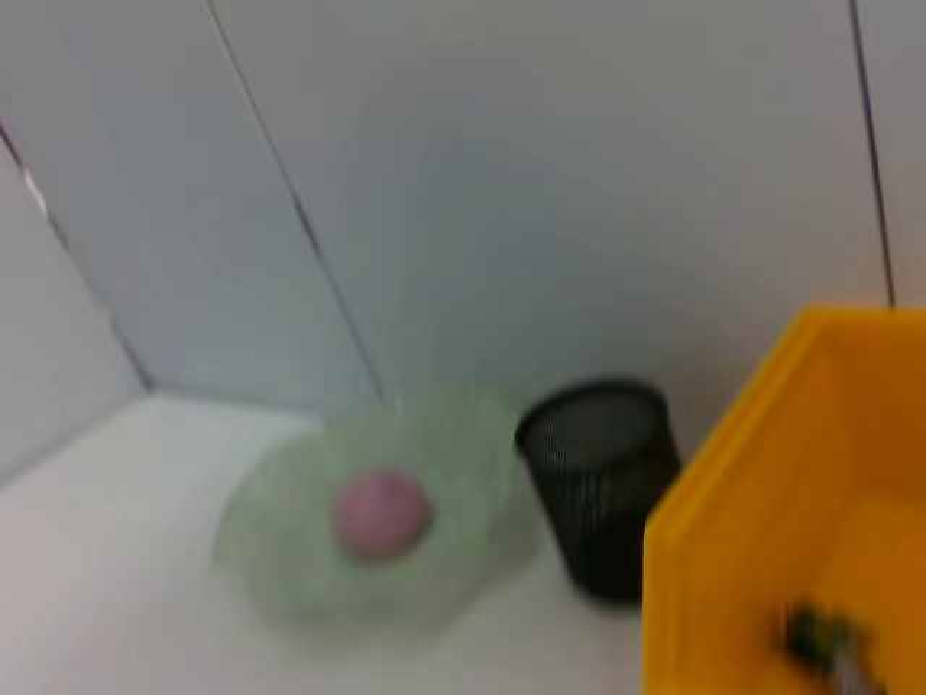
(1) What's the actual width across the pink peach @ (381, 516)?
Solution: 6 cm
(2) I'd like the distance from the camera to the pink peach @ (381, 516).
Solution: 57 cm
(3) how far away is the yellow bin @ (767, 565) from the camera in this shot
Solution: 42 cm
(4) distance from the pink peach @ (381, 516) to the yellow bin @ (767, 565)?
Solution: 25 cm
